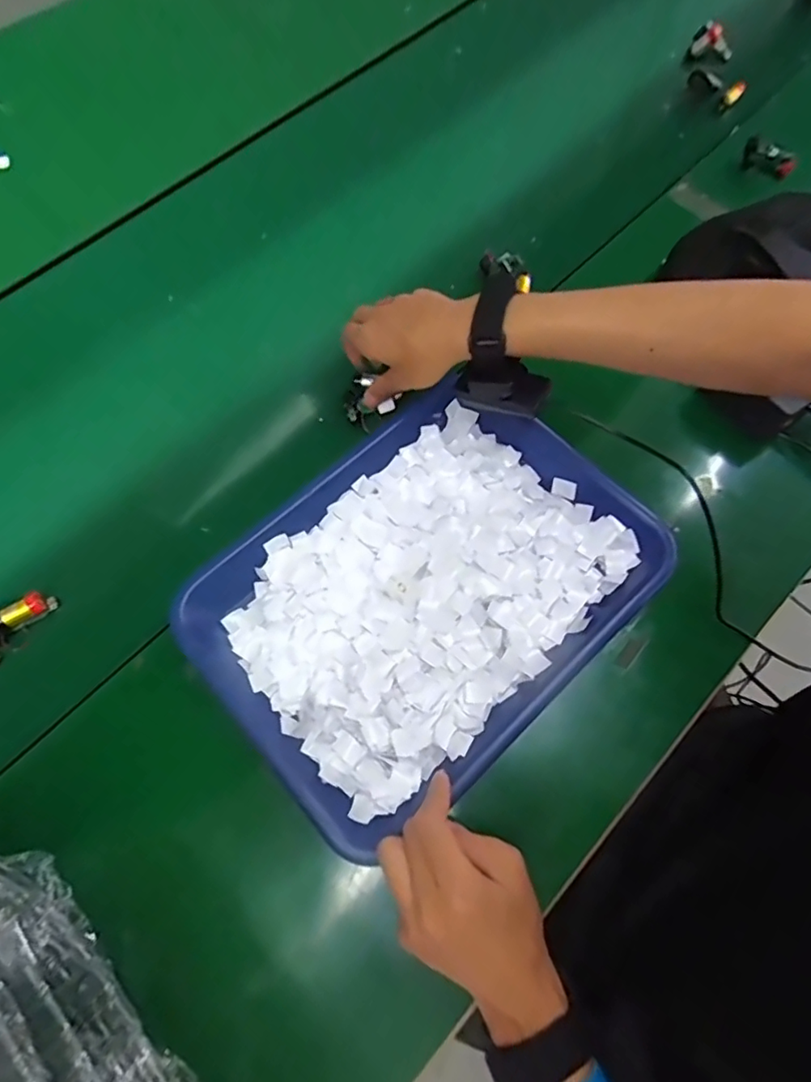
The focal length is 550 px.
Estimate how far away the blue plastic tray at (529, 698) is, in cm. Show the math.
Endpoints: (256, 750), (600, 471)
Real size: about 35.0 cm
Size in the image = sqrt((600 - 256)^2 + (750 - 471)^2) = 443 px
Depth = focal length * real size / size in the image = 550 * 35.0 / 443 = 43.5 cm
